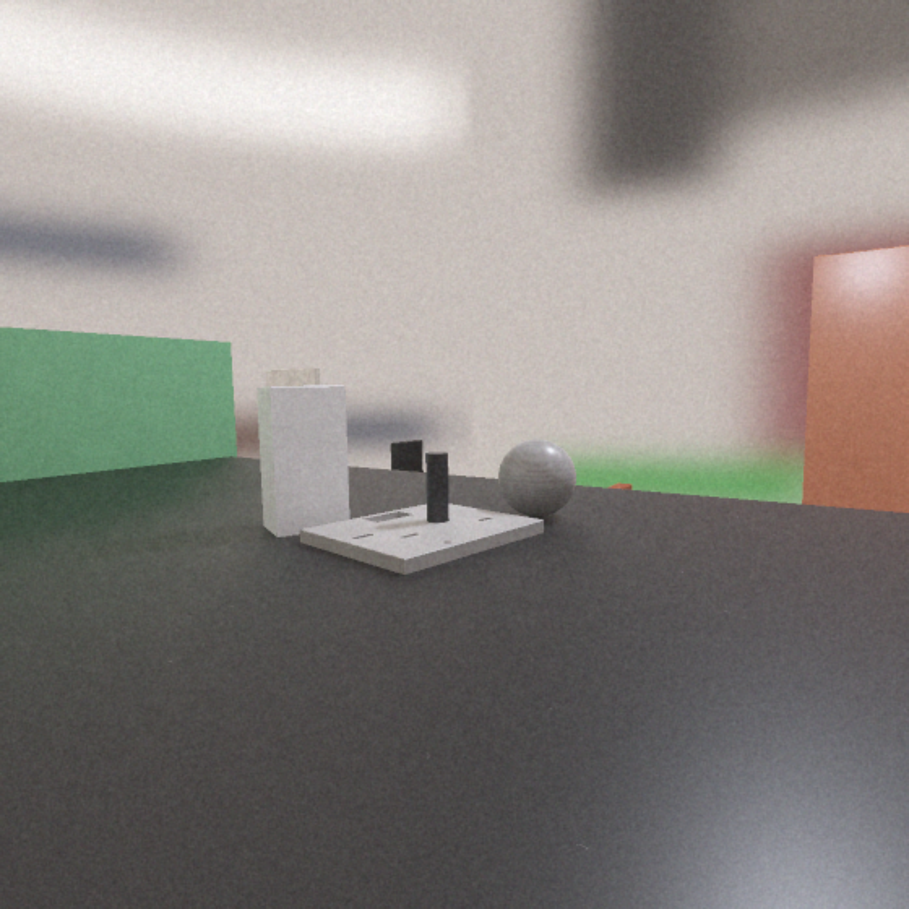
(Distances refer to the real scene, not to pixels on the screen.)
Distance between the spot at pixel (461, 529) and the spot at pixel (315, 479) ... 0.123m
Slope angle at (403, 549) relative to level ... 1 deg
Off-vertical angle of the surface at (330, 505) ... 0 deg
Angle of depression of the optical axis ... 6 deg
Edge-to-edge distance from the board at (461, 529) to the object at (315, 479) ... 0.009m
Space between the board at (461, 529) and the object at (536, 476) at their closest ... 0.018m
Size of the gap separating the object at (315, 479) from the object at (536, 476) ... 0.127m
